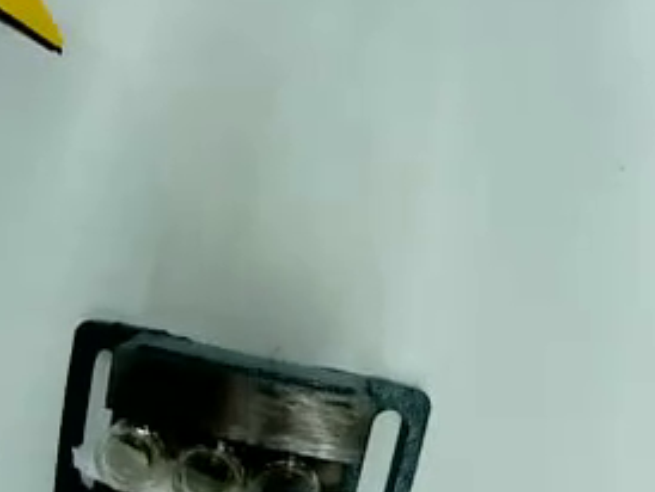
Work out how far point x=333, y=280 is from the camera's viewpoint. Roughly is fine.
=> Looks like 19 cm.
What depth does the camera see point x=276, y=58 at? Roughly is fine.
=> 20 cm.
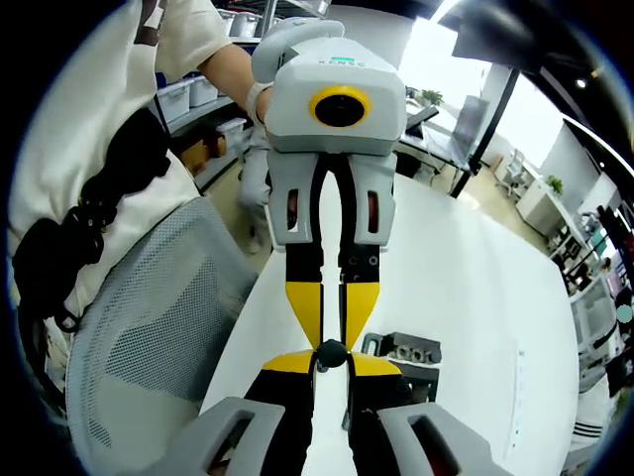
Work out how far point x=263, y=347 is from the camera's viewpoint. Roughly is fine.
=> Looks like 26 cm.
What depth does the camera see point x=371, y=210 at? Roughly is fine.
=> 12 cm.
